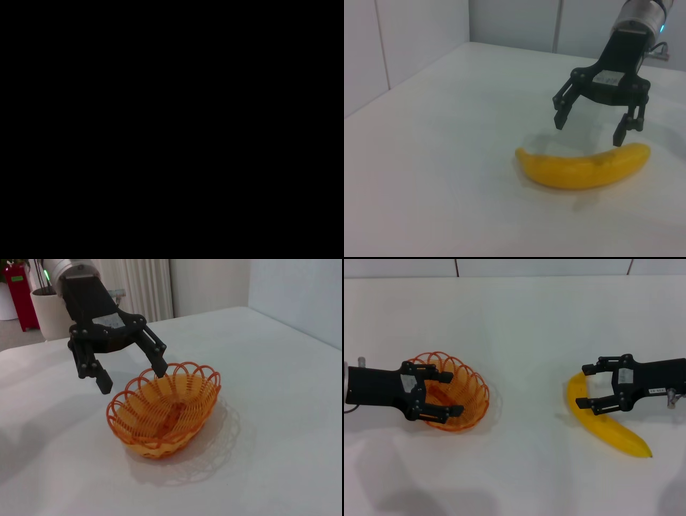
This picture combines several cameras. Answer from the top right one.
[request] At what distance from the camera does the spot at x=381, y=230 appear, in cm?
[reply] Depth: 33.2 cm.
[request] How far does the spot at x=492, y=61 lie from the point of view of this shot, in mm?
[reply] It's about 757 mm away.
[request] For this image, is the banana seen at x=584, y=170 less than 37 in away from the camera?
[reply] yes
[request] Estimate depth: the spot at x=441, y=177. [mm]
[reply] It's roughly 403 mm from the lens.
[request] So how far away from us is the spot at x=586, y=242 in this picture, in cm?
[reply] The depth is 33.5 cm.
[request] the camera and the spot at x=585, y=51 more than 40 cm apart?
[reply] yes
